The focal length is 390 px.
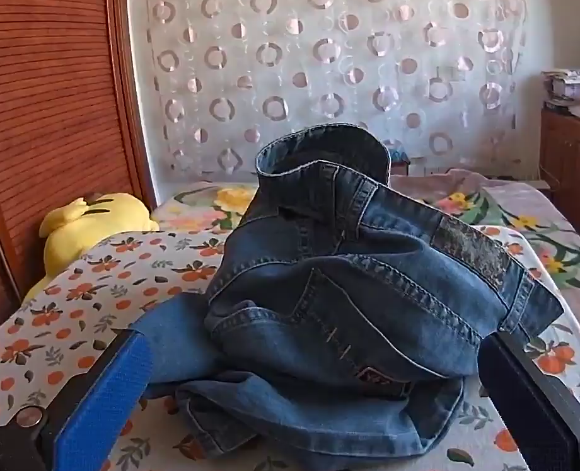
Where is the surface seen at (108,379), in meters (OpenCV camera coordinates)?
(-0.044, 0.035, 0.084)

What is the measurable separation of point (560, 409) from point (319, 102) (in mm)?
2053

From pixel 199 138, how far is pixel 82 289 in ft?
6.231

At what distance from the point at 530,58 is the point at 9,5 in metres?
2.217

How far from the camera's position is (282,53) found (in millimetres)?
1893

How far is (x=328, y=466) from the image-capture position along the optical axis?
18.7 cm

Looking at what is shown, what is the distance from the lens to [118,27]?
3.357ft

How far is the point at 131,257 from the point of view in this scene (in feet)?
1.527

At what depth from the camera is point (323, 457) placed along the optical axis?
0.192m

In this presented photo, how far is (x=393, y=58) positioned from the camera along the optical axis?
181.1 centimetres

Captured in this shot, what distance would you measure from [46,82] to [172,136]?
145.0 centimetres

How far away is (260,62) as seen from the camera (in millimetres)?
1932

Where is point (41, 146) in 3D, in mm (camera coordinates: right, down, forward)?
(-583, -200, 765)

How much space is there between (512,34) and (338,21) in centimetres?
93.3

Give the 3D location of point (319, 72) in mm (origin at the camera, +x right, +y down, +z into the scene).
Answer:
(148, -846, 1906)

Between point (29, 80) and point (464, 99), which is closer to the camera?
point (29, 80)

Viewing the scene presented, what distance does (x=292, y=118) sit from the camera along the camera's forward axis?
2042 mm

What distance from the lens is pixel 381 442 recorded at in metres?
0.175

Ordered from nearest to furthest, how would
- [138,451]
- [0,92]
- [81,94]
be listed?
[138,451], [0,92], [81,94]

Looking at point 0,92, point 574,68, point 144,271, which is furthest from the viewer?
point 574,68

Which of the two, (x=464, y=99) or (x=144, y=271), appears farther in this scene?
(x=464, y=99)

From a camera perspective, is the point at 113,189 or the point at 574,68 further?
the point at 574,68

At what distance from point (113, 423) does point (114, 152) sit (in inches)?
45.00
